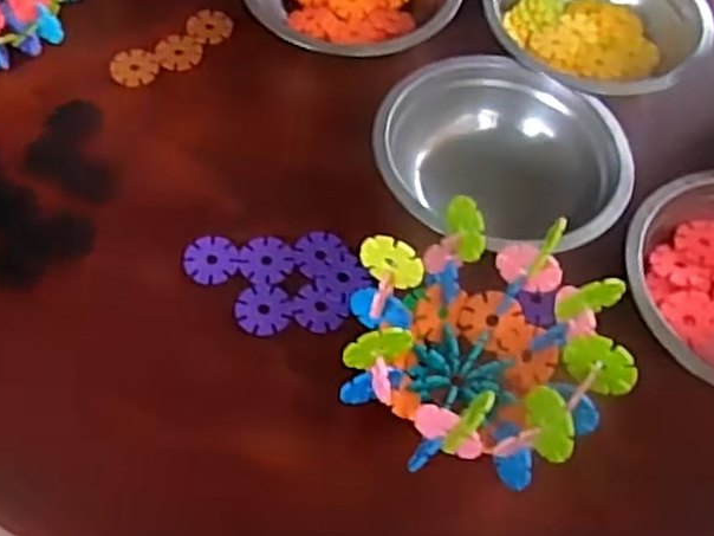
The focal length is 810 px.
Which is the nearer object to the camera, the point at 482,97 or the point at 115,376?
the point at 115,376

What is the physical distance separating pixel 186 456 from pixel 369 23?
12.63 inches

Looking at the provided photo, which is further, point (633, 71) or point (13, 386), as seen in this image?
point (633, 71)

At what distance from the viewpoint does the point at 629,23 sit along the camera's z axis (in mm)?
579

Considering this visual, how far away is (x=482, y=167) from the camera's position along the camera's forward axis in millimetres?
513

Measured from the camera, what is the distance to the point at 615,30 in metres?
0.57

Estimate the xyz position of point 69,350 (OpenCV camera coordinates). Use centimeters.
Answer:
(-16.0, 4.6, 43.6)

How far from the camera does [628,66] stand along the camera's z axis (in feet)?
1.83

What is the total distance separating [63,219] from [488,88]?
26.4 centimetres

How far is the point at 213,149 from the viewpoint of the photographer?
20.10 inches

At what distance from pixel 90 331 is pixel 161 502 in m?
0.11

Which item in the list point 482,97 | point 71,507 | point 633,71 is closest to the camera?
point 71,507

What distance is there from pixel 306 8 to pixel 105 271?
0.784ft

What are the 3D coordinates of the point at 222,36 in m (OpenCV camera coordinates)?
(-0.093, -0.159, 0.556)

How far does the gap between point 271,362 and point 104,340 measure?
94mm

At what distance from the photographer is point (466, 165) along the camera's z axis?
1.696ft

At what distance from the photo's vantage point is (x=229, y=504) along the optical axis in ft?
1.32

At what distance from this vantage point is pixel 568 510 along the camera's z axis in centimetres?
40.9

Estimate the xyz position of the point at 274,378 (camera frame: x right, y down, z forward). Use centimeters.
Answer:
(-4.5, 5.9, 43.5)

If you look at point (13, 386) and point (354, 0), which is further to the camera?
point (354, 0)

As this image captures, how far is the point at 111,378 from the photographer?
1.408ft

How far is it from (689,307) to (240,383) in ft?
0.81

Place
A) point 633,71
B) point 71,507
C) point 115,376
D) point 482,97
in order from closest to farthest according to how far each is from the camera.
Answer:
1. point 71,507
2. point 115,376
3. point 482,97
4. point 633,71
